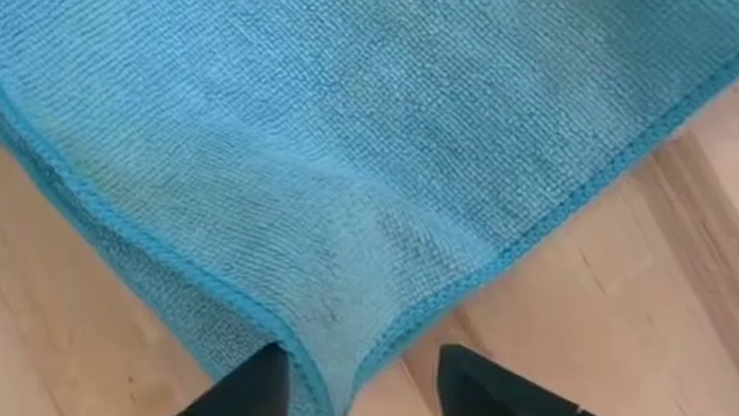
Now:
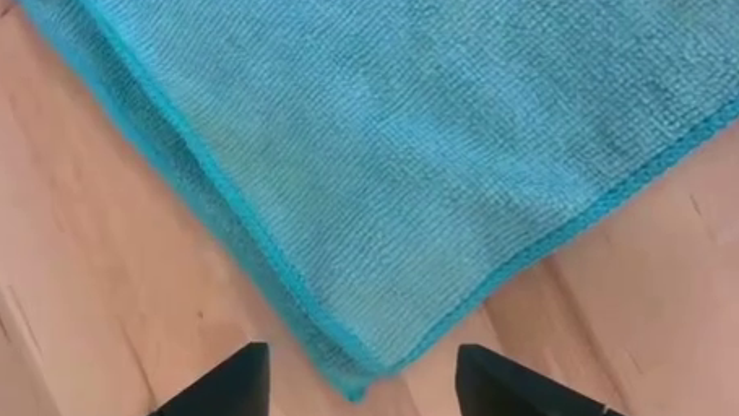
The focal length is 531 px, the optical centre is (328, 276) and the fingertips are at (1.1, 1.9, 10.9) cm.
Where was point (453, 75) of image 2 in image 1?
[360, 146]
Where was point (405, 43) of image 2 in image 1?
[313, 113]
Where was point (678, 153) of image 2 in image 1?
[560, 216]
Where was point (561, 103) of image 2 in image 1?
[458, 171]
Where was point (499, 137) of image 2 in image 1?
[404, 201]
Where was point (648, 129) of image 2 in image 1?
[534, 194]
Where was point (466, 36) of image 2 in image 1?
[370, 111]
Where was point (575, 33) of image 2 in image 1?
[466, 109]
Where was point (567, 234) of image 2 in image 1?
[473, 284]
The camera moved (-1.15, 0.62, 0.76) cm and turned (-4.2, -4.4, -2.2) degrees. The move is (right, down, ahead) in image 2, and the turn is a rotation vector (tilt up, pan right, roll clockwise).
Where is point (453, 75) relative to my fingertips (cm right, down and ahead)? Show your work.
In image 1: (360, 146)
Lens distortion: small
With the camera's turn undone = (360, 146) rotated by (4.2, 4.4, 2.2) degrees = (408, 105)
Shift in x = 408 - 453 = -45 px
Pixels from centre = 408 - 328 = 80 px
Depth = (focal length * move right - pixels from centre * move ahead) / shift = (531 * (-1.15) - 80 * 0.76) / (-45) = (-610.65 - 60.8) / (-45) = -671.45 / (-45) = 14.9 cm
Right of the camera = (x - centre x) * depth / focal length = (453 - 328) * 14.9 / 531 = 3.5 cm
Down from the camera = (y - centre y) * depth / focal length = (75 - 276) * 14.9 / 531 = -5.6 cm
Offset = (right, down, depth) - fingertips = (3.5, -5.6, 14.9) - (1.1, 1.9, 10.9) = (2.4, -7.5, 4.0) cm
Is that point where the fingertips would close? no
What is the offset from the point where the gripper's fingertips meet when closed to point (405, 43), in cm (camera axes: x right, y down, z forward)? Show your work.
In image 1: (313, 113)
Lens distortion: small
With the camera's turn undone = (313, 113) rotated by (4.2, 4.4, 2.2) degrees = (361, 69)
Shift in x = 361 - 405 = -44 px
Pixels from centre = 361 - 328 = 33 px
Depth = (focal length * move right - pixels from centre * move ahead) / shift = (531 * (-1.15) - 33 * 0.76) / (-44) = (-610.65 - 25.08) / (-44) = -635.73 / (-44) = 14.4 cm
Right of the camera = (x - centre x) * depth / focal length = (405 - 328) * 14.4 / 531 = 2.1 cm
Down from the camera = (y - centre y) * depth / focal length = (43 - 276) * 14.4 / 531 = -6.3 cm
Offset = (right, down, depth) - fingertips = (2.1, -6.3, 14.4) - (1.1, 1.9, 10.9) = (1.0, -8.2, 3.5) cm
Is that point where the fingertips would close? no
